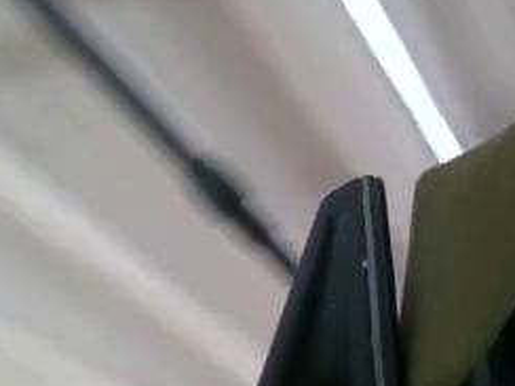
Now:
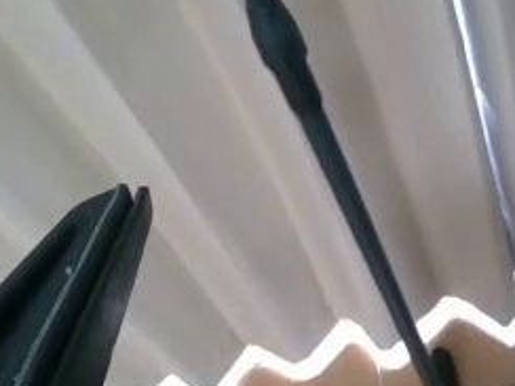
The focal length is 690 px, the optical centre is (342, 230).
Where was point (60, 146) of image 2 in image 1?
[57, 276]
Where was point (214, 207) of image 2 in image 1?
[214, 303]
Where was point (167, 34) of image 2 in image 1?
[132, 165]
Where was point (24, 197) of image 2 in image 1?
[34, 326]
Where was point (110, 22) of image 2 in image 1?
[76, 166]
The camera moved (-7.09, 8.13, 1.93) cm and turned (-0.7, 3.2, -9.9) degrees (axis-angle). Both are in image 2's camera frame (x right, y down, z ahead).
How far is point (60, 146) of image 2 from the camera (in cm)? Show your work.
In image 1: (57, 276)
Lens distortion: small
Corrected for the turn = (57, 276) rotated by (0.7, -3.2, 9.9) degrees = (8, 214)
Disparity in y = 214 - 146 = 68 px
Pixels from centre = 214 - 230 = -16 px
Depth = (focal length · move down - pixels from centre · move ahead) / disparity = (690 · 8.13 - (-16) · 1.93) / 68 = (5609.7 - (-30.88)) / 68 = 5640.58 / 68 = 82.9 cm
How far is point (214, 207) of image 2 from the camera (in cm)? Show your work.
In image 1: (214, 303)
Lens distortion: small
Corrected for the turn = (214, 303) rotated by (0.7, -3.2, 9.9) degrees = (164, 269)
Disparity in y = 269 - 207 = 62 px
Pixels from centre = 269 - 230 = 39 px
Depth = (focal length · move down - pixels from centre · move ahead) / disparity = (690 · 8.13 - 39 · 1.93) / 62 = (5609.7 - 75.27) / 62 = 5534.43 / 62 = 89.3 cm
